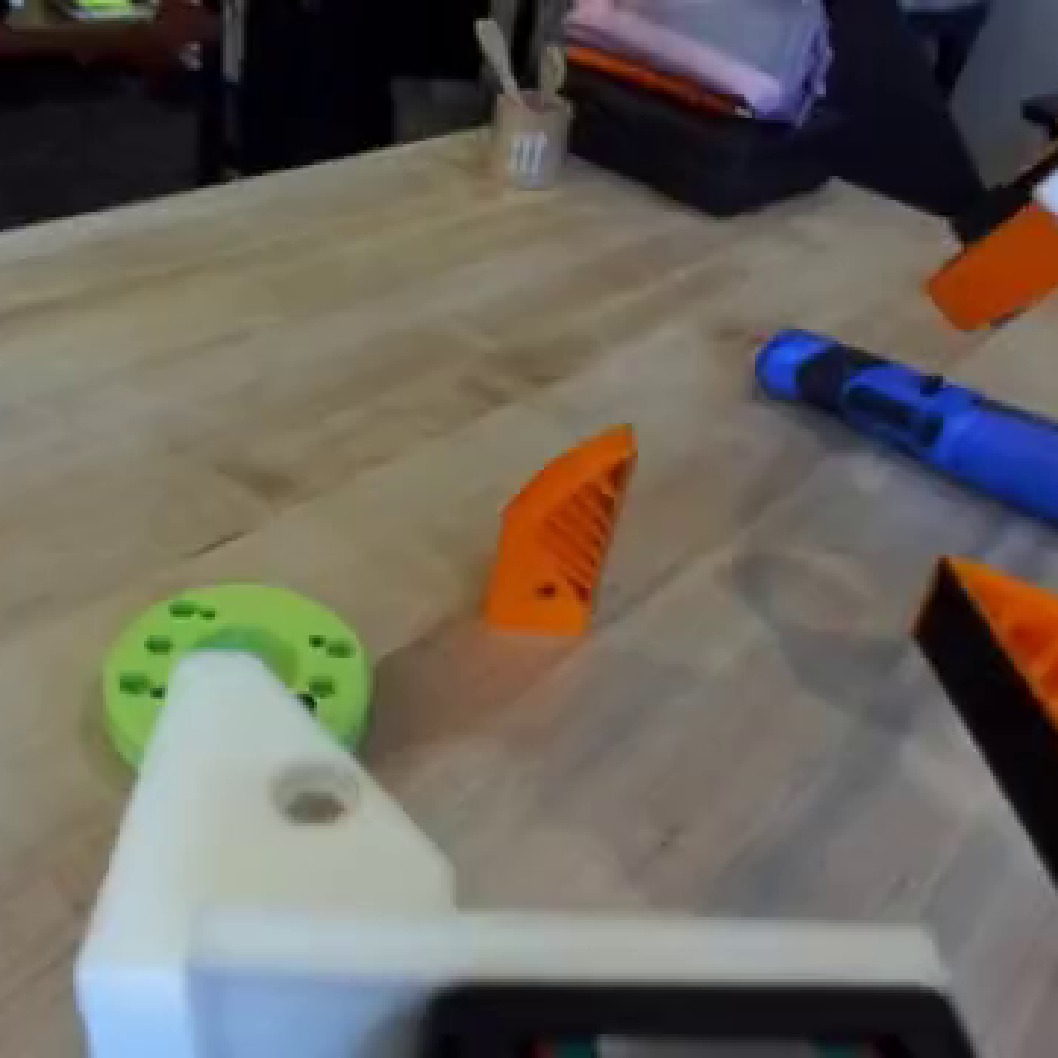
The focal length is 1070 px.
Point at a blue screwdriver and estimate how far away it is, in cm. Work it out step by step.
Pixel: (968, 442)
Edge pixels: (946, 478), (977, 396)
Apparent size = √((977 − 946)² + (478 − 396)²) = 88 px
Real size ≈ 4.4 cm
Depth = focal length × real size / apparent size = 1070 × 4.4 / 88 = 53.5 cm
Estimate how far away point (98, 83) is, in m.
3.351
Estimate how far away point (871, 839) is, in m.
0.358
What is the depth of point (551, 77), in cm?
79.7
